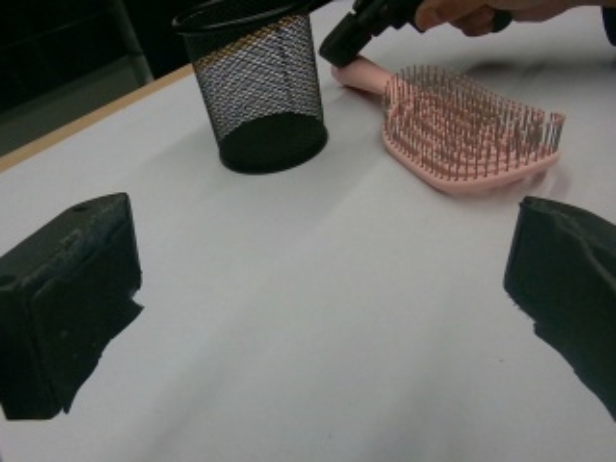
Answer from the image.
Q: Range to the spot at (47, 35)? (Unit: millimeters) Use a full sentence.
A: The range from the camera to the spot at (47, 35) is 1453mm.
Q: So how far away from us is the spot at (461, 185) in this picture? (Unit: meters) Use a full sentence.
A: In this image, the depth of the spot at (461, 185) is roughly 0.234m.
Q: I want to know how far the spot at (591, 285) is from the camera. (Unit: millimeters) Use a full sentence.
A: From the viewpoint of this photo, the spot at (591, 285) is 72mm away.
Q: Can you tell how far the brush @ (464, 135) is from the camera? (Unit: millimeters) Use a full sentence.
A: Relative to the camera, the brush @ (464, 135) sits at a depth of 255mm.
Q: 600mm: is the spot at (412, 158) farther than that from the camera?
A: Nope
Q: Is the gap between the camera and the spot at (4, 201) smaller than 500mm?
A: Yep
